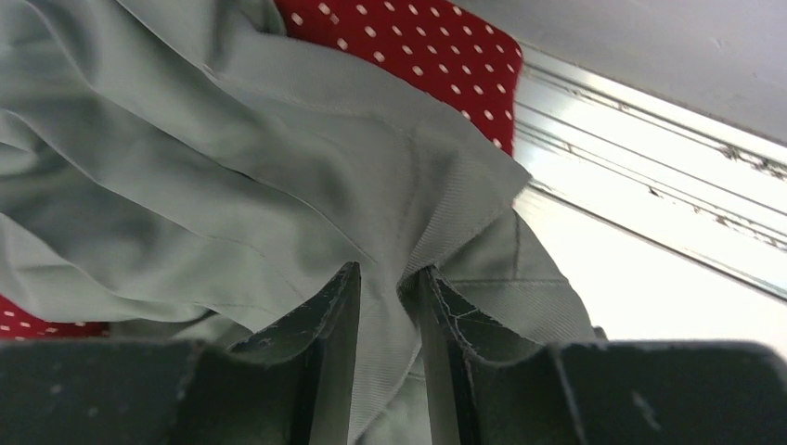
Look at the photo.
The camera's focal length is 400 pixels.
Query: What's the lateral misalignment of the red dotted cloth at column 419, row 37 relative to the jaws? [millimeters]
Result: To line the gripper up with the red dotted cloth at column 419, row 37, it needs to move 13 millimeters right.
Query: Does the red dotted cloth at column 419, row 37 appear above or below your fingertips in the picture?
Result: The red dotted cloth at column 419, row 37 appears above the fingertips in the picture.
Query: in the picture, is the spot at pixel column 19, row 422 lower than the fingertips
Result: Yes.
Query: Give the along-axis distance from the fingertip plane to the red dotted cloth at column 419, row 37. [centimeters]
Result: The forward offset of the red dotted cloth at column 419, row 37 from the gripper's fingertips along the gripper's axis is 8.5 centimeters.
